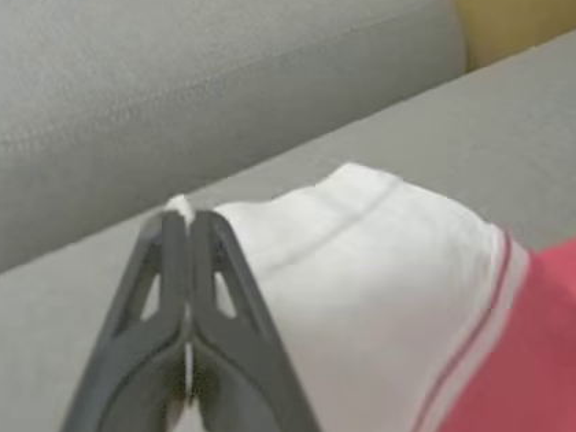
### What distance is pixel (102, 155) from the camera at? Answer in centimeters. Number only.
46.7

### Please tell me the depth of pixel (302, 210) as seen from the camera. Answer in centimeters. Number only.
19.3

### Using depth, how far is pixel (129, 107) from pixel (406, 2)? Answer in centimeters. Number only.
30.8

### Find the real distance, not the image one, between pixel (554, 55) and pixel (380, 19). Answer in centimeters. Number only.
15.4

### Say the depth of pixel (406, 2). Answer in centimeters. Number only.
64.6

